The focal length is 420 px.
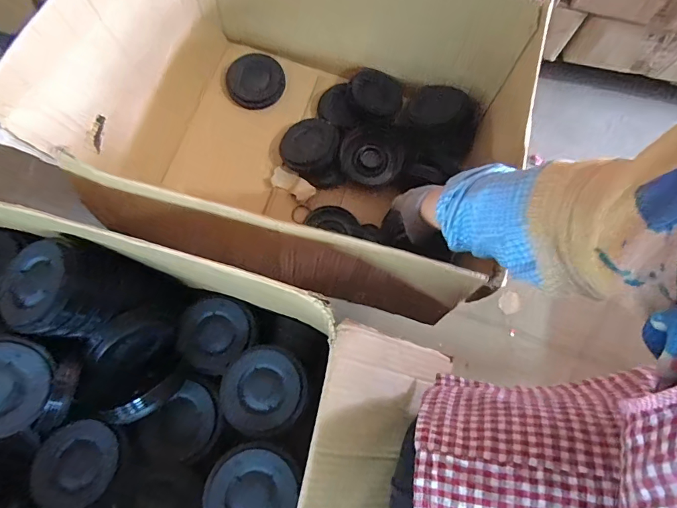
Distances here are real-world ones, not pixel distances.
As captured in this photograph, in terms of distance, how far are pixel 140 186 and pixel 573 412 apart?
0.51m

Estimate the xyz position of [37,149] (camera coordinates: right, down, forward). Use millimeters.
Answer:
(-432, -151, 603)

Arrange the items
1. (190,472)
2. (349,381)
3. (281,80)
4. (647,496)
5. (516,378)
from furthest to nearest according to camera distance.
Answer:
1. (516,378)
2. (281,80)
3. (190,472)
4. (349,381)
5. (647,496)

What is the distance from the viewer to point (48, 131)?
24.44 inches

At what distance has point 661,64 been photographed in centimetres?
123.0

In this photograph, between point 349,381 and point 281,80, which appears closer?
point 349,381

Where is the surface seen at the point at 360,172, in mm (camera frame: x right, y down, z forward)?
(43, -161, 827)

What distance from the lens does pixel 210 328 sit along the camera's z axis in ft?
2.13

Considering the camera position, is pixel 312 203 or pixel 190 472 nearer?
pixel 190 472

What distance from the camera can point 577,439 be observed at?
1.067 ft

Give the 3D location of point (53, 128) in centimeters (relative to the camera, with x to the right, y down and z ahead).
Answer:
(-42.6, -18.8, 62.8)

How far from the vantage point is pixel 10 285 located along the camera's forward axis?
54.8cm

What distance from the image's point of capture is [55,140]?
0.63 meters

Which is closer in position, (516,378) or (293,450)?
(293,450)

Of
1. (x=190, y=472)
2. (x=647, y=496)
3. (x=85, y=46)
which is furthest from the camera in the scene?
(x=85, y=46)

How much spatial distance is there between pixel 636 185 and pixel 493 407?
213mm

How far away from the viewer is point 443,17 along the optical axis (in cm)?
72.3

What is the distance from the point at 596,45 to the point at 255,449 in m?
1.39

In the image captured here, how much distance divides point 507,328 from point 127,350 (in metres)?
0.93

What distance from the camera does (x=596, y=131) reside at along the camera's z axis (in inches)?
52.55

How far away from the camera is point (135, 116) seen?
2.587 feet

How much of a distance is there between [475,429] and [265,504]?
1.043 ft

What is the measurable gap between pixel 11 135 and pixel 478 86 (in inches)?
30.79
